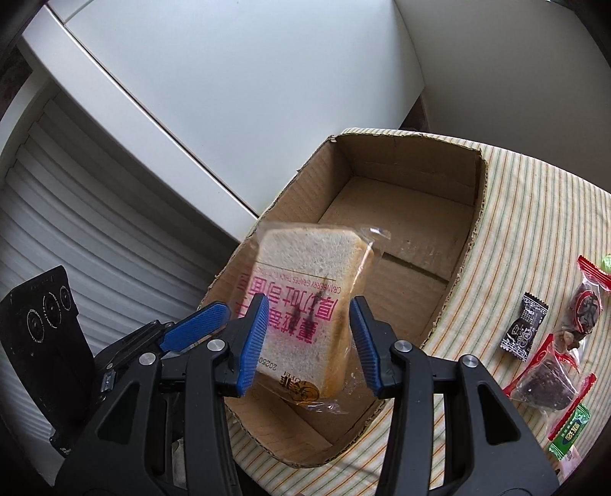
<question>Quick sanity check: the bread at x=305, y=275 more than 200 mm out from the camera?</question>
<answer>no</answer>
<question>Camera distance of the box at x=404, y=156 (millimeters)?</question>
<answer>About 199 mm.</answer>
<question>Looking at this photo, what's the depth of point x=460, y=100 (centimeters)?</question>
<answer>Roughly 47.6 cm from the viewpoint.</answer>
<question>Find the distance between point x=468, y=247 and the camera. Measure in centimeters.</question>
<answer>11.2 cm from the camera.</answer>
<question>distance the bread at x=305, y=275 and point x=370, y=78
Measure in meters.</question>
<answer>Estimated: 0.419 m.</answer>
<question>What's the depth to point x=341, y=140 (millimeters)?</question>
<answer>Around 236 mm.</answer>
